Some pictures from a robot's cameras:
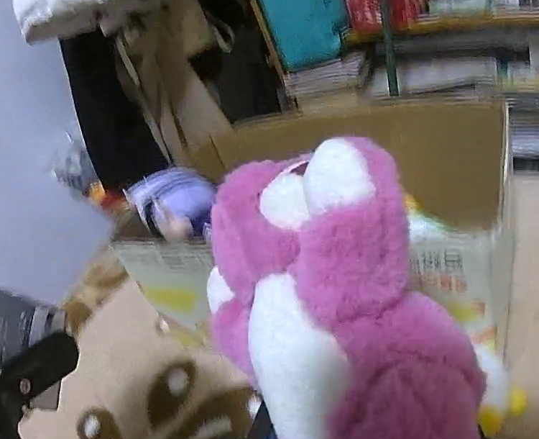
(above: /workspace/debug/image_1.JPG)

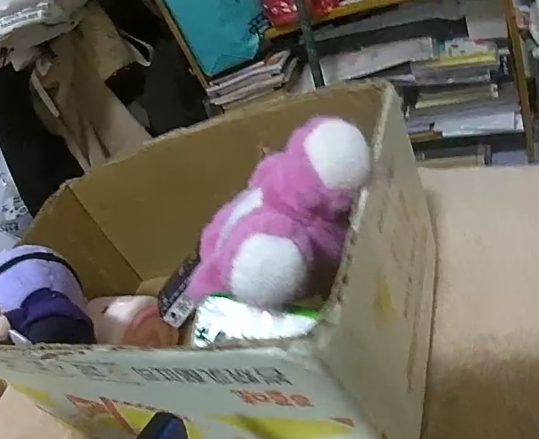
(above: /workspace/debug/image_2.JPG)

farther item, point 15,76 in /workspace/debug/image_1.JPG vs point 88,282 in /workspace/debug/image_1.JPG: Point 15,76 in /workspace/debug/image_1.JPG
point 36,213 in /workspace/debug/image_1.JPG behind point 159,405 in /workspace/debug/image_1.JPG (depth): 0.862 m
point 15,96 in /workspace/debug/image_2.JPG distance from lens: 0.892 m
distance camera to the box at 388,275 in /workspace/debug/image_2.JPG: 0.146 m
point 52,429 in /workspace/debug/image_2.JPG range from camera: 0.282 m
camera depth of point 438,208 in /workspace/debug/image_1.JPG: 0.322 m
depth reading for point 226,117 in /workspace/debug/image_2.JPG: 0.239 m
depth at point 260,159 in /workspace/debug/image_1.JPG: 0.371 m
